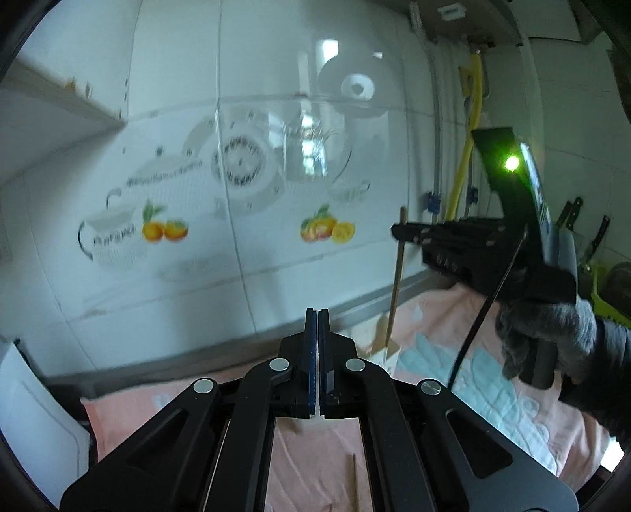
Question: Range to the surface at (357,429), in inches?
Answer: approximately 12.3 in

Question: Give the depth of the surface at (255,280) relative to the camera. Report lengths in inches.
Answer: approximately 14.2 in

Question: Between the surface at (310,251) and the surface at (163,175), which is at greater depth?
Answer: the surface at (310,251)

